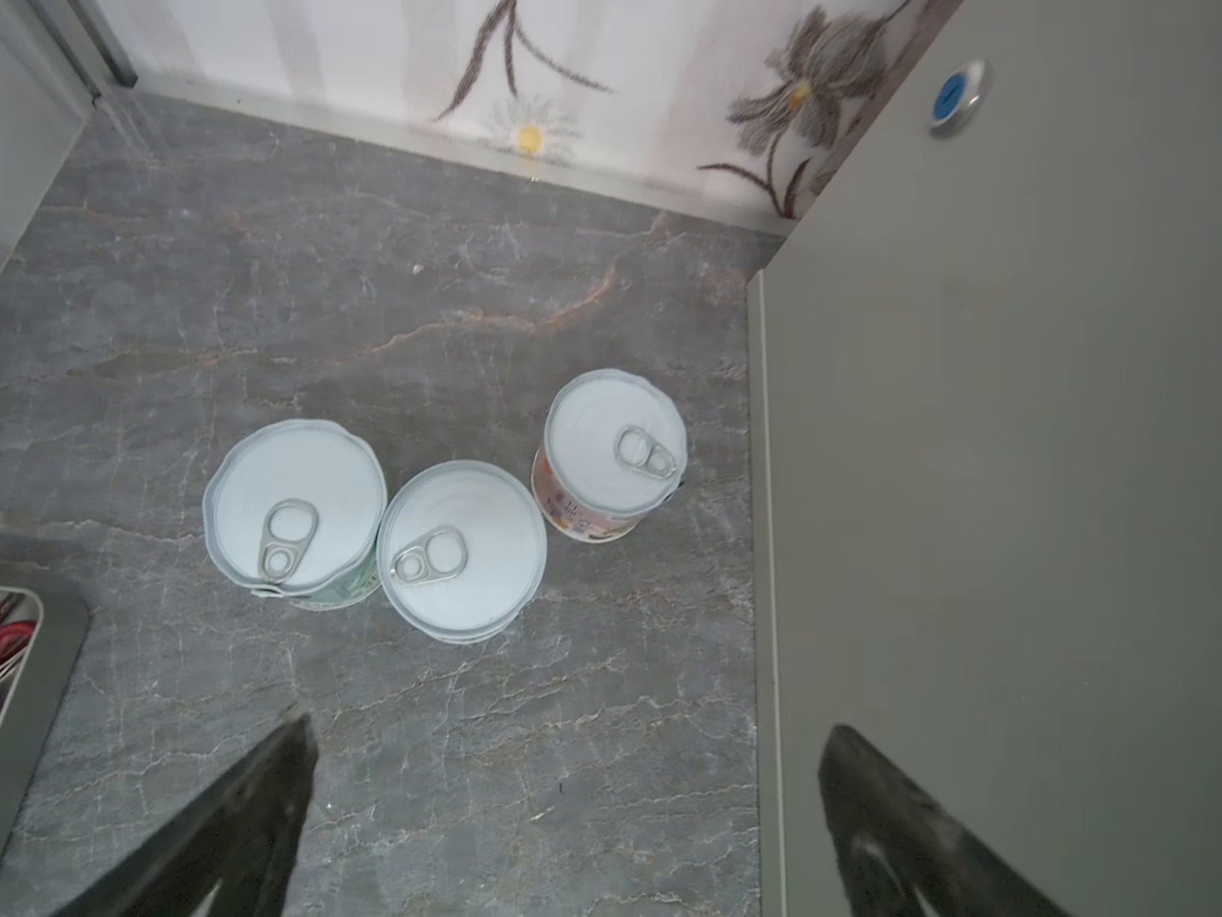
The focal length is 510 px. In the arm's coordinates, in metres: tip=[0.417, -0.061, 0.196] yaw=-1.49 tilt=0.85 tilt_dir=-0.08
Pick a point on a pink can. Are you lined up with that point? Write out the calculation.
Pink can: at (611, 456)
Going straight down, the gripper lands at: (496, 695)
Offset right in the picture ≈ 0.050 m
Offset up in the picture ≈ 0.105 m
Picture right, in the arm's axes = (cos(yaw), sin(yaw)) = (cos(-1.49), sin(-1.49)) = (0.081, -0.997)
Picture up, in the arm's axes = (-sin(yaw), cos(yaw)) = (0.997, 0.081)
Move = offset right · picture right + offset up · picture up = 0.050 · (0.081, -0.997) + 0.105 · (0.997, 0.081) = (0.109, -0.041) m
Target = tip + move = (0.417, -0.061) + (0.109, -0.041) = (0.526, -0.102) m
Length of the move = √(0.109² + (-0.041)²) = 0.116 m
Lined up (within 0.02 m)? 0.116 ≥ 0.02, so no
